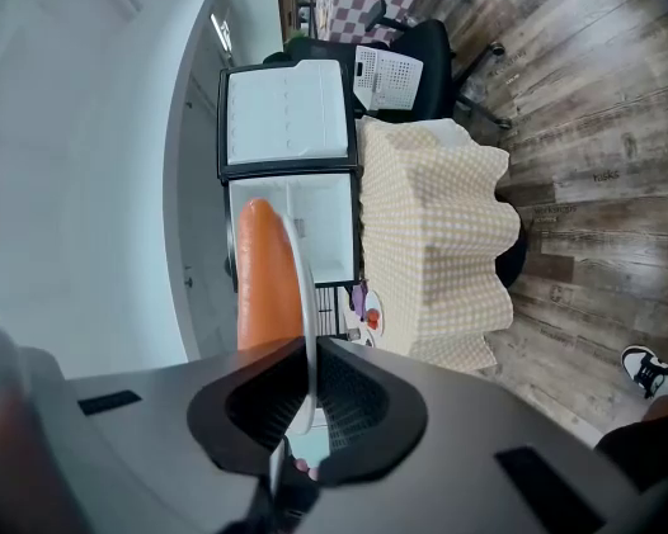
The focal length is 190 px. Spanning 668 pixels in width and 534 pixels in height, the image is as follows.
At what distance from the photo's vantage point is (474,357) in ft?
1.434

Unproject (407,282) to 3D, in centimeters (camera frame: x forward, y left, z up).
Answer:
(37.7, -14.6, -3.2)

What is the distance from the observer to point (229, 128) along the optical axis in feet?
1.382

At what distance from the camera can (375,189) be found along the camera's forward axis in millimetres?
485

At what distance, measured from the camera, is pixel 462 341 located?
43.8 cm

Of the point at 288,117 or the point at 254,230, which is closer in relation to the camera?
the point at 254,230

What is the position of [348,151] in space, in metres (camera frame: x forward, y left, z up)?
(0.504, -0.048, 0.336)

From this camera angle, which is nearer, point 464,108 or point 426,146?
point 426,146

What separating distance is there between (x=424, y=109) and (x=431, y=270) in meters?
0.688

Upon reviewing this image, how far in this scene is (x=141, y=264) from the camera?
3.668 ft

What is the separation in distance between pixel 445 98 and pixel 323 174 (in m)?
0.607

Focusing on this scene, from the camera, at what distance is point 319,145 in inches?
18.86

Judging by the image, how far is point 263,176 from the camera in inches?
20.25

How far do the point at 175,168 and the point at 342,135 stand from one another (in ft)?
5.026

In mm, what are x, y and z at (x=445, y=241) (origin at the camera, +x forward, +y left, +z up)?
(314, -195, 41)

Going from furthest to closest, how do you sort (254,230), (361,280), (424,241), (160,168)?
(160,168)
(361,280)
(424,241)
(254,230)

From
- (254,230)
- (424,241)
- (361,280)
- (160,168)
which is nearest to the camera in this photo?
(254,230)

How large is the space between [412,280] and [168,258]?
5.303 feet

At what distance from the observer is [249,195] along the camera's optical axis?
0.563 meters

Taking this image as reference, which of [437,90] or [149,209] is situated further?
[149,209]

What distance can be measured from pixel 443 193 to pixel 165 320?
1.920 m

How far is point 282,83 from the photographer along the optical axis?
403 millimetres

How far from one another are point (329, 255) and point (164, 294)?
4.572 ft
